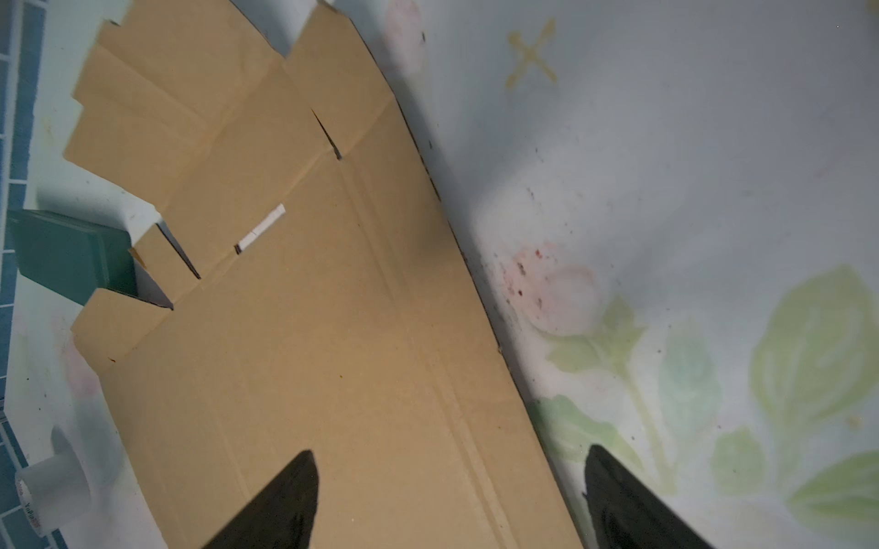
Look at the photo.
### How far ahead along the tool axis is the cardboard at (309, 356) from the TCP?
about 0.106 m

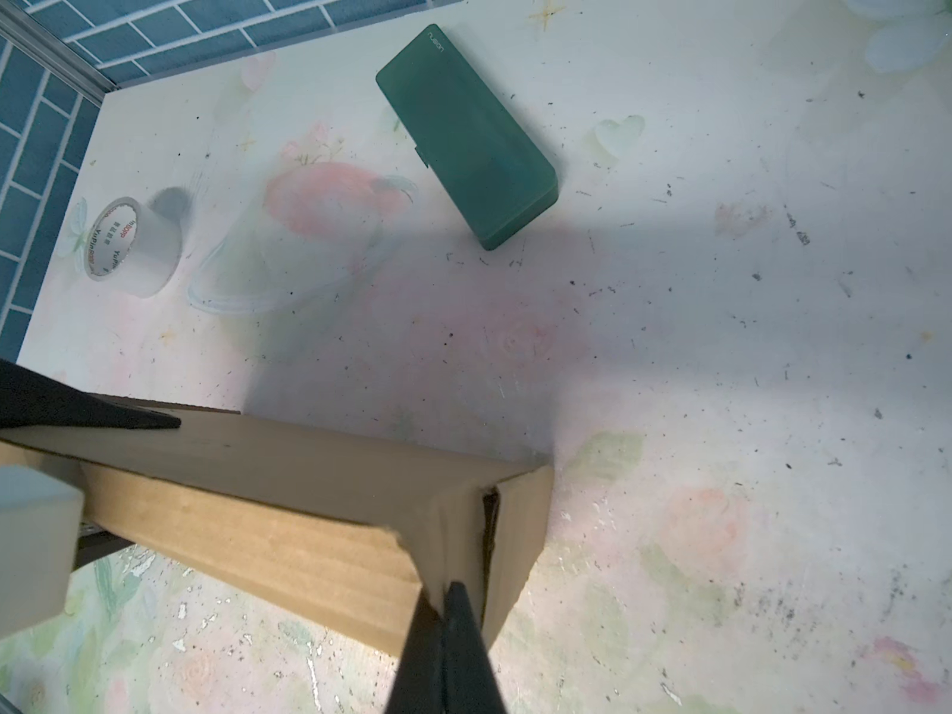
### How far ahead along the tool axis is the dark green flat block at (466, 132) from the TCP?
about 0.304 m

